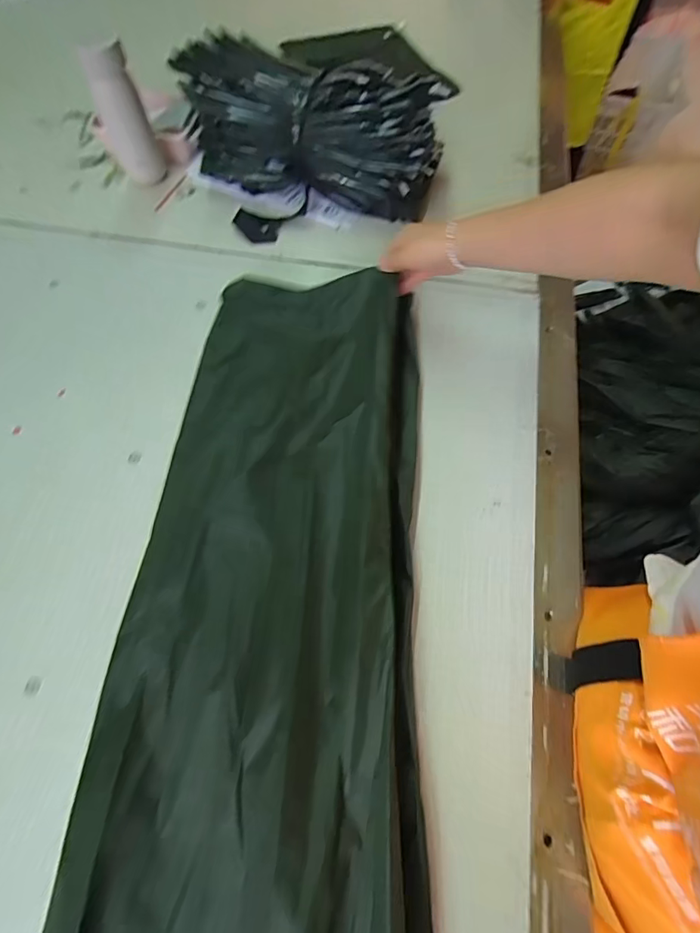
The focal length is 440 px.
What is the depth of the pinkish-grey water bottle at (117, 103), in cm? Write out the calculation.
Edges: (94, 43), (149, 186)
Actual size ≈ 22.8 cm
Apparent size = √((149 − 94)² + (186 − 43)²) = 153 px
Distance = focal length × actual size / apparent size = 440 × 22.8 / 153 = 65.6 cm
